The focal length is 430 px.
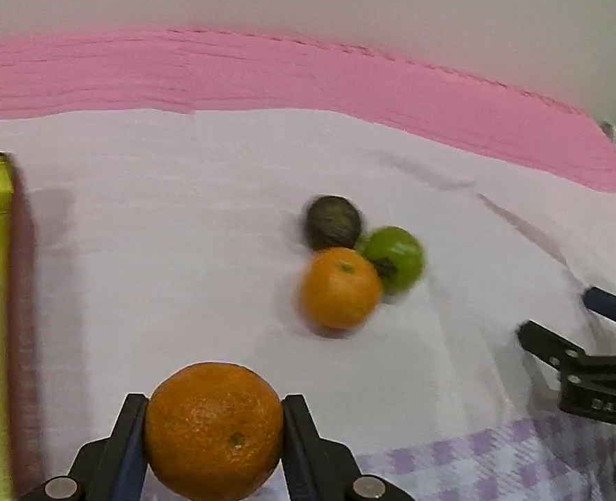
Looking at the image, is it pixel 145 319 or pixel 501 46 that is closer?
pixel 145 319

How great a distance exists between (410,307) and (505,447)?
9.9 centimetres

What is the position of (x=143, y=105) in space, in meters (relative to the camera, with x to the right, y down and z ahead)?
(-0.119, -0.112, 0.295)

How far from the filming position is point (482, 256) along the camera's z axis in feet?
0.94

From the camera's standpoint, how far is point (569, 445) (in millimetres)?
224

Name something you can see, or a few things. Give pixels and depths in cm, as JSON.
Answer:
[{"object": "orange", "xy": [214, 431], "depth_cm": 9.2}]

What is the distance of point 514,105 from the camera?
48.3cm

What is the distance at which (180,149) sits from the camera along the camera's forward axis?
0.27 metres

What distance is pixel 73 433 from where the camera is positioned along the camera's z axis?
152 millimetres

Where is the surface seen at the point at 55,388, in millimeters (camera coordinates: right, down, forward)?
(-112, 61, 161)

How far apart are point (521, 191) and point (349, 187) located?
0.19 metres

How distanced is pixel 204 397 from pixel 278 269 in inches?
5.56

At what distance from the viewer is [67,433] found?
15.1 cm

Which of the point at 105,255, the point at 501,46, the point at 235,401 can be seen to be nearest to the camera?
the point at 235,401

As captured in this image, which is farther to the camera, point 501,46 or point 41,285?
point 501,46

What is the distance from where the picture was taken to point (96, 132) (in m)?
0.27

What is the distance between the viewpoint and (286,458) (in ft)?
0.32

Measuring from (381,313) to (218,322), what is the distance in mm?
92
